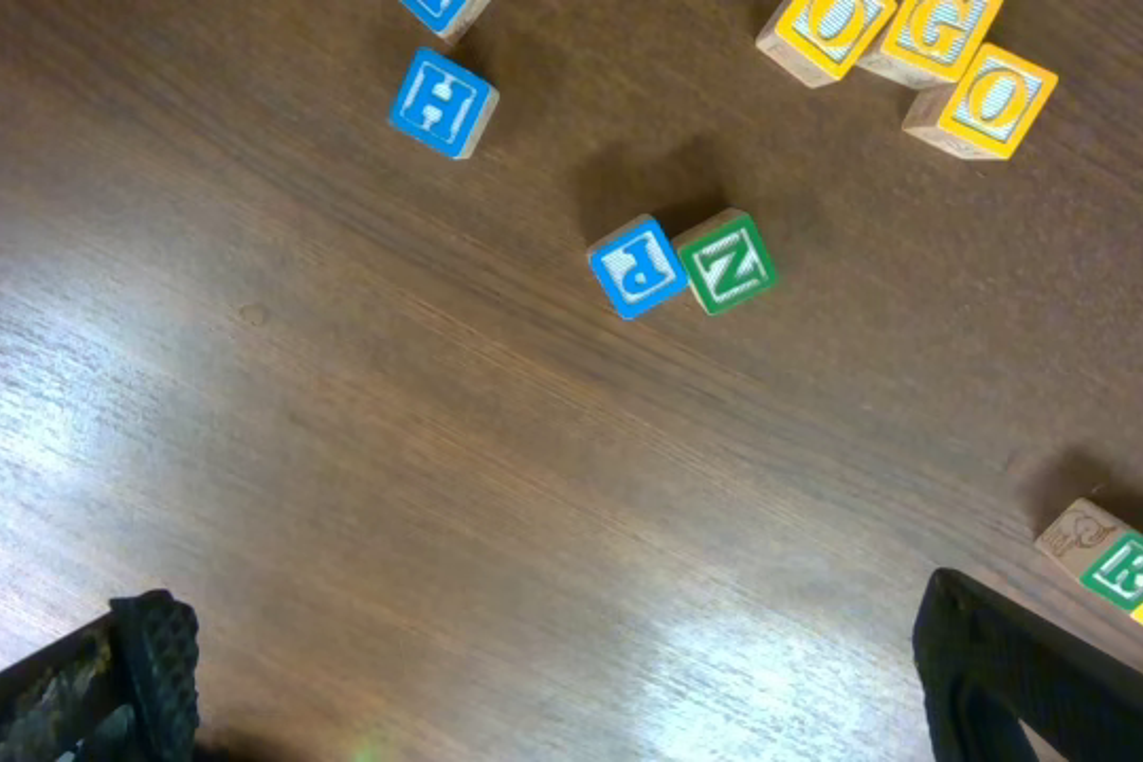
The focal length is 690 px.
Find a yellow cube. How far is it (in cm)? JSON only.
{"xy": [972, 117], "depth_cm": 24.1}
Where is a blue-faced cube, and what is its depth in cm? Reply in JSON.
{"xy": [633, 263], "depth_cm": 26.8}
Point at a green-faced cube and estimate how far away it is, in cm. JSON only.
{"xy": [724, 255], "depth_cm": 26.4}
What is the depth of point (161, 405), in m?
0.336
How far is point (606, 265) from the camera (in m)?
0.269
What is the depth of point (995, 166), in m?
0.274
